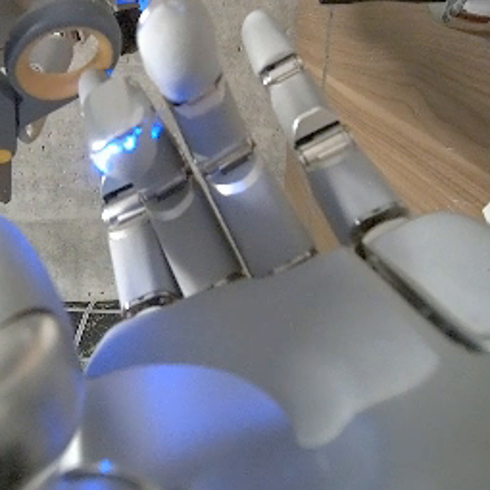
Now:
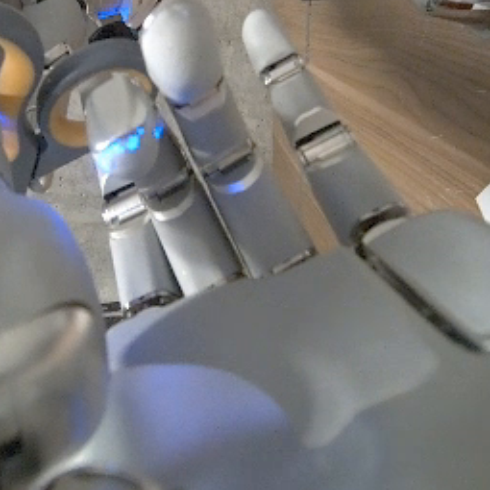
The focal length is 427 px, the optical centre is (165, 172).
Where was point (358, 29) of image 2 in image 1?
[377, 42]
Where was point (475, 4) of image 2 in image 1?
out of view
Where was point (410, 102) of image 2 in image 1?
[424, 115]
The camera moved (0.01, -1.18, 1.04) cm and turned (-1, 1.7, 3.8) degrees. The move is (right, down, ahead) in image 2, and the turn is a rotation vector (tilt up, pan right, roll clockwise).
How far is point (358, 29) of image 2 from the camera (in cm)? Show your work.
Same point in image 1: (377, 42)
Lens distortion: small, but non-square pixels can throw off triangulation
Estimated depth: about 47.4 cm
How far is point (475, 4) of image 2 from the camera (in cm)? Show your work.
Same point in image 1: out of view, so can't triangulate
Estimated depth: about 25.2 cm
